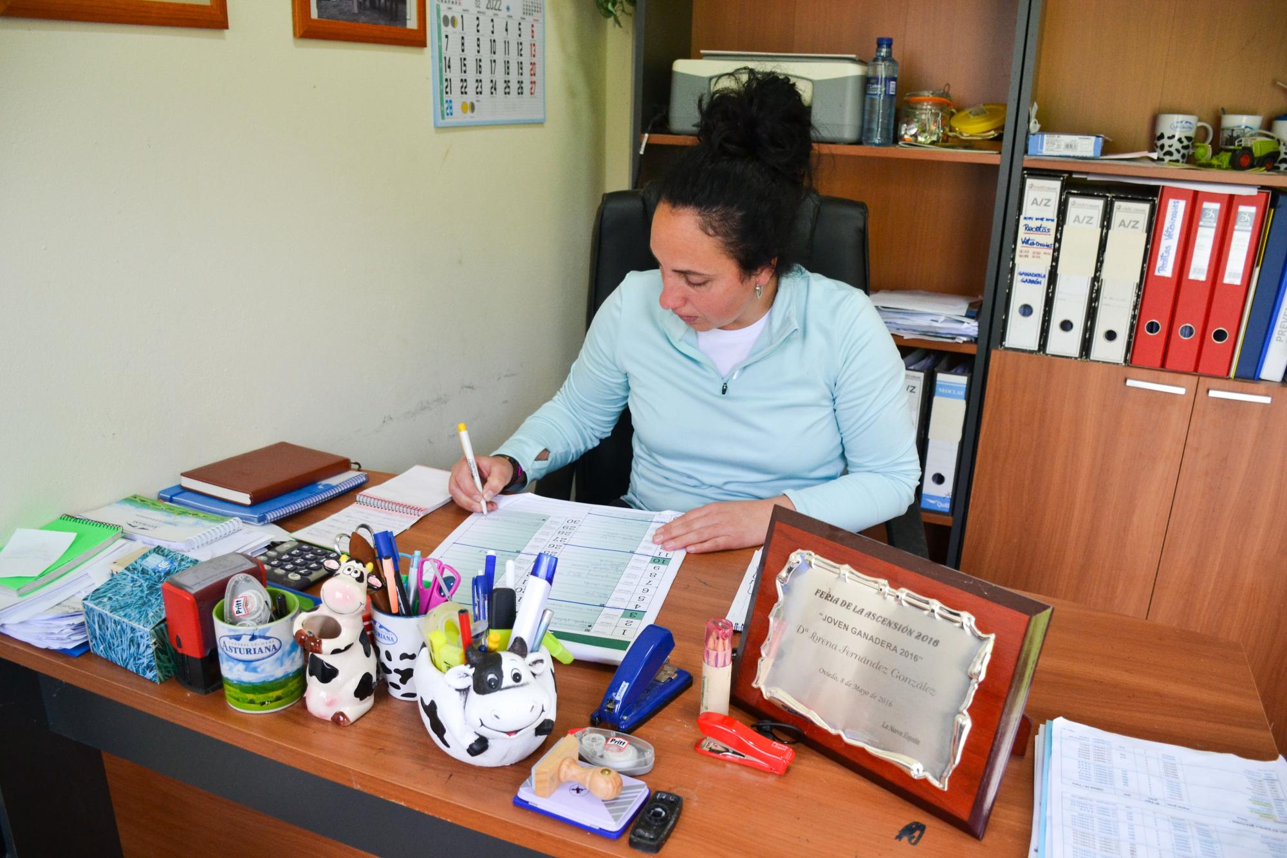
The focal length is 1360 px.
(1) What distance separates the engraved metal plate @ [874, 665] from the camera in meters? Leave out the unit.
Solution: 1.27
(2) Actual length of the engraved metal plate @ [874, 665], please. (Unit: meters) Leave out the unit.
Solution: 0.22
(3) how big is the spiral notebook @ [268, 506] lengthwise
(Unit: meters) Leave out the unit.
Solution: 0.27
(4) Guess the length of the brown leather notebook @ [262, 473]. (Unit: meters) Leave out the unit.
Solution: 0.22
